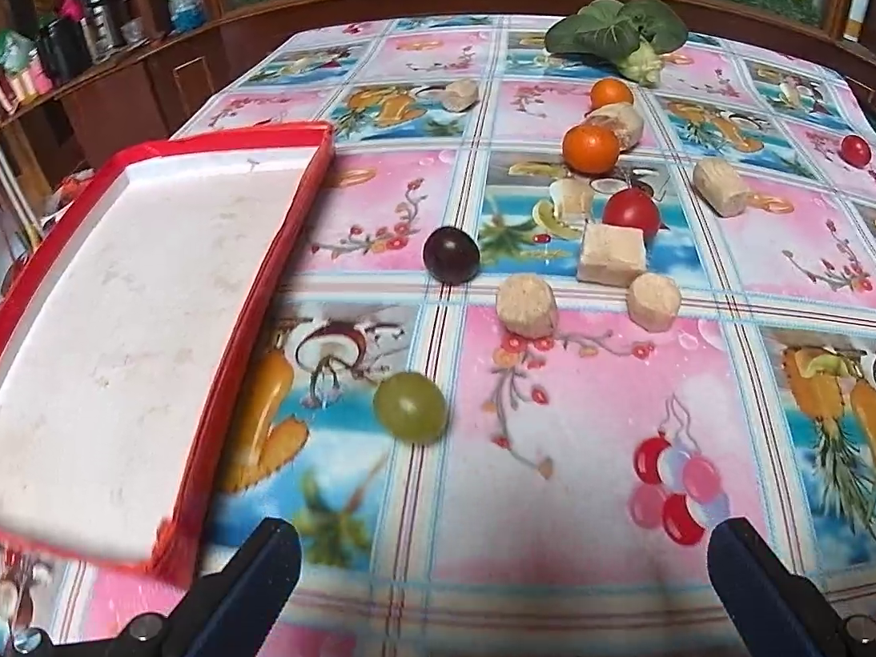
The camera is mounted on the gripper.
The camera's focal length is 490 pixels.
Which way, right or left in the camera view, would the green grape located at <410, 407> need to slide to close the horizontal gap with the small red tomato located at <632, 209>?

right

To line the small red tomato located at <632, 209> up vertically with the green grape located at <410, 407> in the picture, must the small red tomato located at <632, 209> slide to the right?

no

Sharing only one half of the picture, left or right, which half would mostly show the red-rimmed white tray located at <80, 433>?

left

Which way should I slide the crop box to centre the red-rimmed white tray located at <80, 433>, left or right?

left

